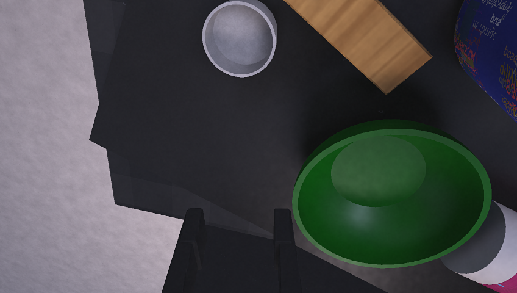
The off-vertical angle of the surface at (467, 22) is 0 degrees.
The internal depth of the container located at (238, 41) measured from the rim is 12 mm.
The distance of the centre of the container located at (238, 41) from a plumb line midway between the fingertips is 65 mm.
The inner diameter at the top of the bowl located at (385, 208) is 88 mm.
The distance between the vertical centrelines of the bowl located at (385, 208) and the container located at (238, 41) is 108 mm.
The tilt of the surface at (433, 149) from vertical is 49 degrees.
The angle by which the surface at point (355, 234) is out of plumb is 35 degrees.
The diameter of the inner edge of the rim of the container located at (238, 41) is 31 mm.
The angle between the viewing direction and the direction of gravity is 35 degrees.
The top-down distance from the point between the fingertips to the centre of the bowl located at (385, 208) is 69 mm.
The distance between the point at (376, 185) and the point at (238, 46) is 113 mm.
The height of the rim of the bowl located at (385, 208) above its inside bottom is 29 mm.
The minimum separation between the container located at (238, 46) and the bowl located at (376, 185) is 46 mm.
